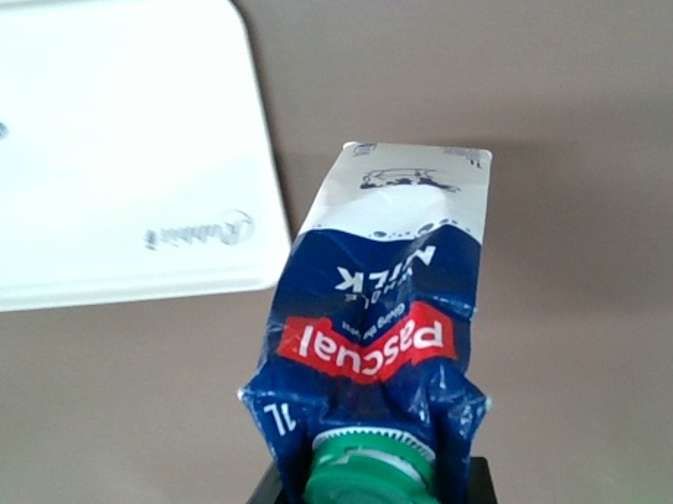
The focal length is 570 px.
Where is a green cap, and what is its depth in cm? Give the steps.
Location: (376, 487)
Endpoints: (305, 489), (433, 489)
Apparent span = 433 - 305 = 128 px
Real span ≈ 3.1 cm
Depth = focal length × real span / apparent span = 570 × 3.1 / 128 = 13.8 cm
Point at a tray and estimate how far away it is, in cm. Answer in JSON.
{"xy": [97, 134], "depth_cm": 40.6}
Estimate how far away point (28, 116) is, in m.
0.400
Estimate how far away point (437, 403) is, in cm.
13.8
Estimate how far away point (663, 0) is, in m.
0.362
